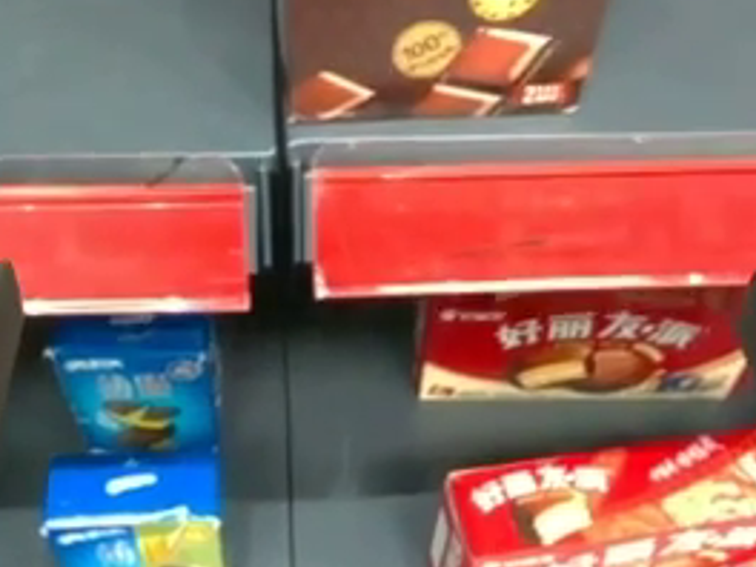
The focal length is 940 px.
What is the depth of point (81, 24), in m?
0.315
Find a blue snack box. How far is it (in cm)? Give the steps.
Position in the image: (130, 502)
Opposite edges: (44, 535), (218, 531)
Apparent span = √((218 − 44)² + (535 − 531)²) = 174 px
Physical span ≈ 9.4 cm
Depth = focal length × physical span ÷ apparent span = 940 × 9.4 ÷ 174 = 50.8 cm
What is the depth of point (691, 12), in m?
0.312
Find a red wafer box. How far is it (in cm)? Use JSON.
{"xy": [599, 531], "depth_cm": 51.5}
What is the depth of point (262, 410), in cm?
67.9
